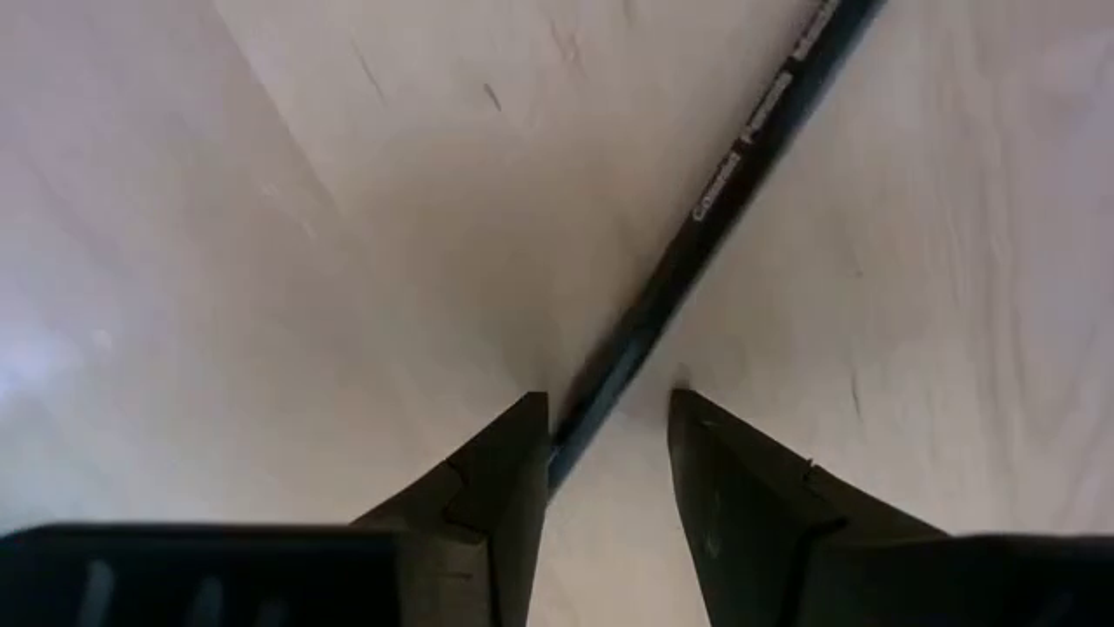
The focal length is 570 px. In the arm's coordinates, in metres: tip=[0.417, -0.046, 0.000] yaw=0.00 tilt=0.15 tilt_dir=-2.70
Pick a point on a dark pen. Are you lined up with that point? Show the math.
Dark pen: pixel (731, 192)
Where the gripper would land: (614, 417)
Gap right in the image: about 0.016 m
Gap up in the image: about 0.045 m
Image right, in the arm's axes = (cos(yaw), sin(yaw)) = (cos(0.00), sin(0.00)) = (1.000, 0.000)
Image up, in the arm's axes = (-sin(yaw), cos(yaw)) = (0.000, 1.000)
Move = gap right * image right + gap up * image up = 0.016 * (1.000, 0.000) + 0.045 * (0.000, 1.000) = (0.016, 0.045) m
Goal = tip + move = (0.417, -0.046) + (0.016, 0.045) = (0.433, -0.001) m
Distance to move = sqrt(0.016^2 + 0.045^2) = 0.048 m
Lined up (within 0.02 m)? 0.048 >= 0.02, so no
